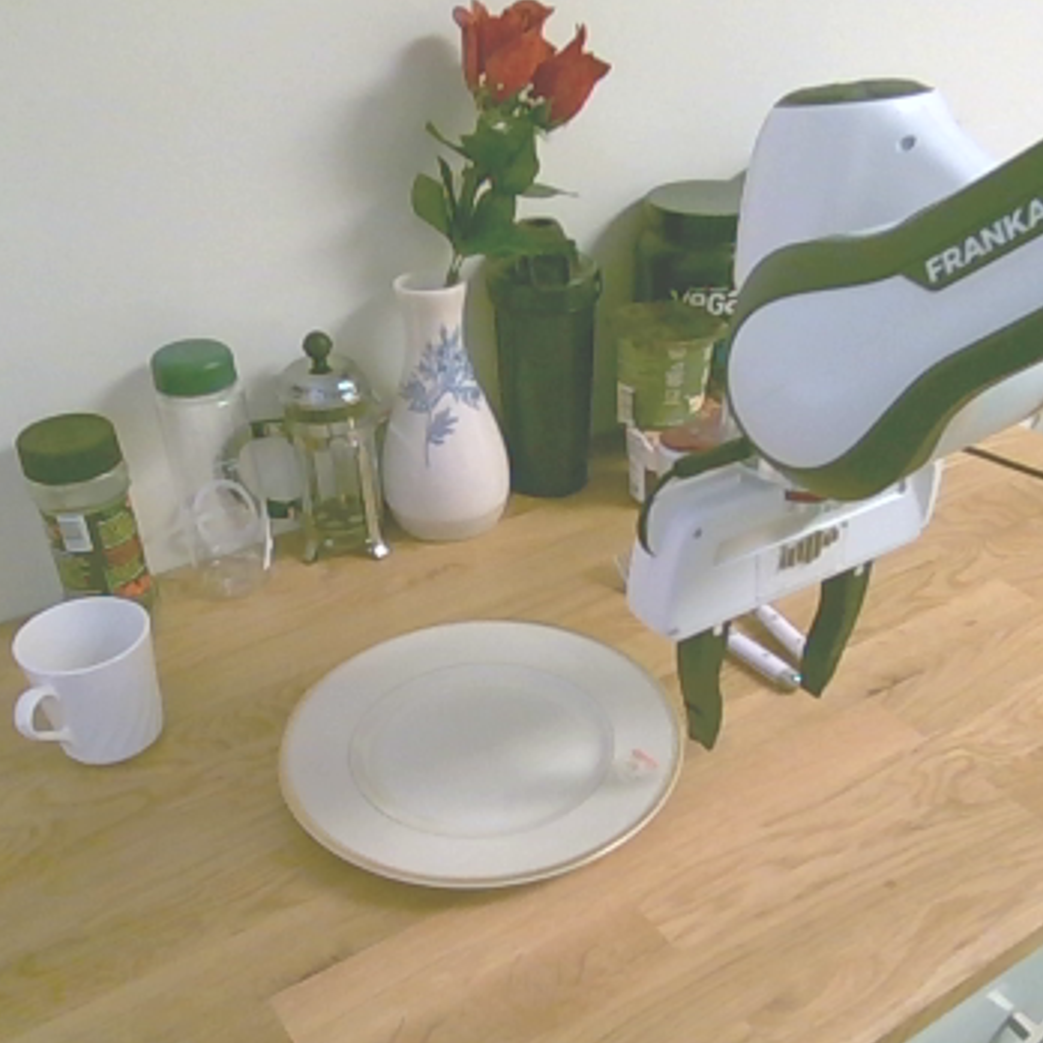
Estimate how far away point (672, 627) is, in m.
0.61
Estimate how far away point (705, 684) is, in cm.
66.9
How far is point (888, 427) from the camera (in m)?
0.42
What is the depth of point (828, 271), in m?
0.42
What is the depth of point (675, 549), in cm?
58.2
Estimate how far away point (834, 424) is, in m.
0.43
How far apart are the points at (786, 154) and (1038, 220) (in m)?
0.17
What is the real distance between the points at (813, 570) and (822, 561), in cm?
0.7
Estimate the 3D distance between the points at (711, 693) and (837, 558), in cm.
10.3
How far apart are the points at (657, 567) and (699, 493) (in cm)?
4.3
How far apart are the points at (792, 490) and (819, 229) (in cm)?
13.4
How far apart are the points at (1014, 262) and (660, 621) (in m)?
0.27
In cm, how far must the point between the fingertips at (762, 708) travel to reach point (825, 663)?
4.7
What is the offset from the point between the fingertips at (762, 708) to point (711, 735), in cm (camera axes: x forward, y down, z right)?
-3.1, 1.5, -3.6
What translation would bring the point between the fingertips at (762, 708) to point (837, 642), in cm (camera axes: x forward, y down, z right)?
-1.0, -4.0, 4.4
